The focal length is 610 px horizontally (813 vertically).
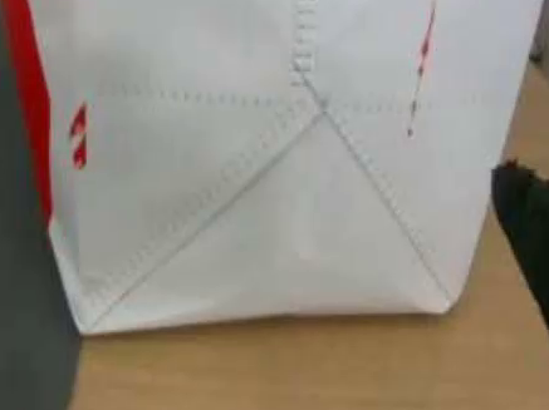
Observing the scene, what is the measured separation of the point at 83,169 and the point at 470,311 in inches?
8.98

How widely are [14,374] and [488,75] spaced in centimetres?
23.7

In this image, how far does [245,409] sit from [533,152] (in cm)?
30.4

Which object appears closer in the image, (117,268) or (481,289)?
(117,268)

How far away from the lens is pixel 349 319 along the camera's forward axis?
33.8cm

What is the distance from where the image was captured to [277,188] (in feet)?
0.91

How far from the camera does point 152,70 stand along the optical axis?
0.25 meters

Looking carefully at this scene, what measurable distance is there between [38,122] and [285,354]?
0.488 ft

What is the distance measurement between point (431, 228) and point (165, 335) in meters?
0.14

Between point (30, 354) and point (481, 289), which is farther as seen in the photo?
point (481, 289)

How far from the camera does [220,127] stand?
0.857 feet

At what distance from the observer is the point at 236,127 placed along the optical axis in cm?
26.2

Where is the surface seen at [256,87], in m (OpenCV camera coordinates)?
(-0.008, -0.037, 0.257)

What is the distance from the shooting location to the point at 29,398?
0.879ft

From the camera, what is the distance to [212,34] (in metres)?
0.25

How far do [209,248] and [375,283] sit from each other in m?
0.09

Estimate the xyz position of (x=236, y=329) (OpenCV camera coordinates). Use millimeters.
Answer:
(-20, 48, 318)

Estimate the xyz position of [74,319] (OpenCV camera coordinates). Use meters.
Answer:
(-0.098, 0.042, 0.292)

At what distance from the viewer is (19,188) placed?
14.31 inches

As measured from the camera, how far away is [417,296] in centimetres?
32.8

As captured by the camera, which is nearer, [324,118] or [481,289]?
[324,118]
